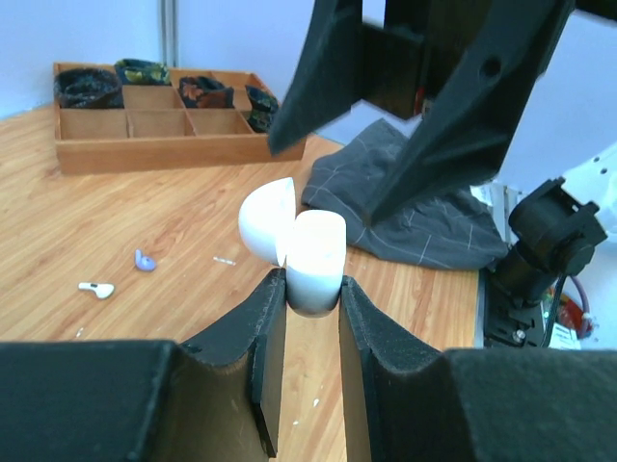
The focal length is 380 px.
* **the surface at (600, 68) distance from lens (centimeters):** 58
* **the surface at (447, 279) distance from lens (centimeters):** 49
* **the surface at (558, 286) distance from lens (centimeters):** 48
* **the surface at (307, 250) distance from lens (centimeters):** 13
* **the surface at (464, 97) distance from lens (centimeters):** 15
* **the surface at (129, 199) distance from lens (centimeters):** 47
